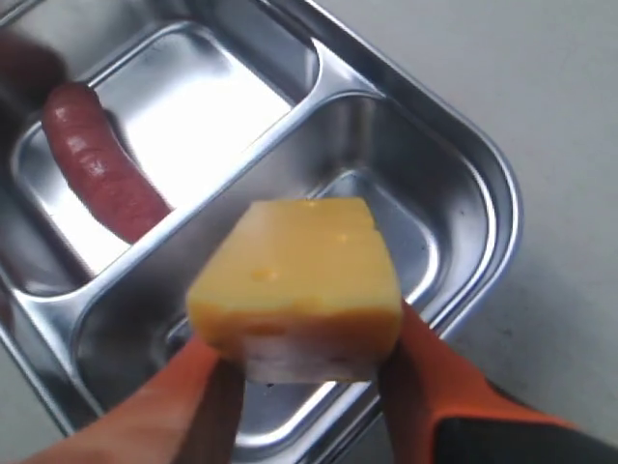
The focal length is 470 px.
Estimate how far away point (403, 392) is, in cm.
9.5
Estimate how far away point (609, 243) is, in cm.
19.6
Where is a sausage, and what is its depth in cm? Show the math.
Position in the image: (103, 178)
Edge pixels: (68, 182), (121, 148)
Span in the image = √((121 - 68)² + (182 - 148)²) = 63 px
Actual span ≈ 2.7 cm
Depth = focal length · actual span / span in the image = 470 · 2.7 / 63 = 20.1 cm
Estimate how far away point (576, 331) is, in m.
0.18
